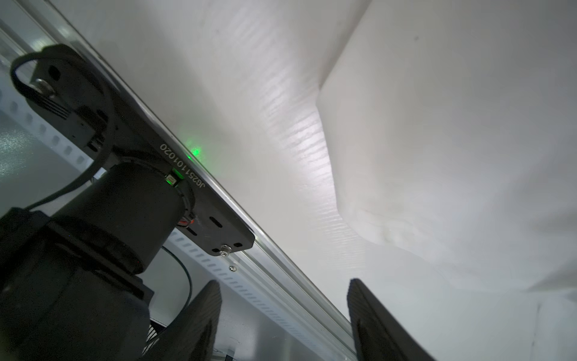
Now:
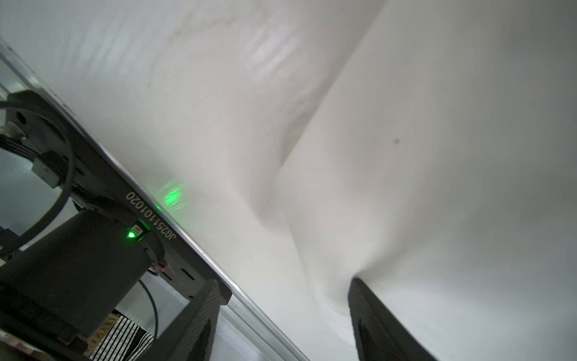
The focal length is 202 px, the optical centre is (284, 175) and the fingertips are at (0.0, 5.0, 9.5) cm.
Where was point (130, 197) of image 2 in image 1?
[163, 148]
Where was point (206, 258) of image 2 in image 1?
[232, 204]
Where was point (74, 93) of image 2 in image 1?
[117, 42]
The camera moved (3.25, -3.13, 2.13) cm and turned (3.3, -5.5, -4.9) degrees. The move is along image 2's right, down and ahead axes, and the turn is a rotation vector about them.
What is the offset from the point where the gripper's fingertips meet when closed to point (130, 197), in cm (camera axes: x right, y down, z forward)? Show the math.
Same point in image 1: (163, 148)
Lens distortion: small
Corrected for the turn = (163, 148) rotated by (-3.3, 5.5, 4.9) degrees = (191, 152)
Disparity in x = 191 - 130 = 61 px
Pixels from centre = 191 - 284 = -93 px
Depth = (focal length * move right - pixels from centre * move ahead) / disparity = (202 * 3.25 - (-93) * 2.13) / 61 = (656.5 - (-198.09)) / 61 = 854.59 / 61 = 14.0 cm
Right of the camera = (x - centre x) * depth / focal length = (130 - 284) * 14.0 / 202 = -10.7 cm
Down from the camera = (y - centre y) * depth / focal length = (197 - 175) * 14.0 / 202 = 1.5 cm
Offset = (right, down, depth) - fingertips = (-10.7, 1.5, 14.0) - (0.0, 5.0, 9.5) = (-10.7, -3.5, 4.5) cm
Would the fingertips close on that exact spot? no
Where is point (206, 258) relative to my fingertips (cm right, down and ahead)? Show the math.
Same point in image 1: (232, 204)
Lens distortion: small
Corrected for the turn = (232, 204) rotated by (-3.3, 5.5, 4.9) degrees = (249, 212)
Disparity in y = 212 - 258 = -46 px
Pixels from centre = 212 - 175 = 37 px
Depth = (focal length * move down - pixels from centre * move ahead) / disparity = (202 * (-3.13) - 37 * 2.13) / (-46) = (-632.26 - 78.81) / (-46) = -711.07 / (-46) = 15.5 cm
Right of the camera ~ -6.0 cm
Down from the camera ~ 5.9 cm
Offset = (right, down, depth) - fingertips = (-6.0, 5.9, 15.5) - (0.0, 5.0, 9.5) = (-6.0, 0.9, 6.0) cm
Would the fingertips close on that exact spot? no
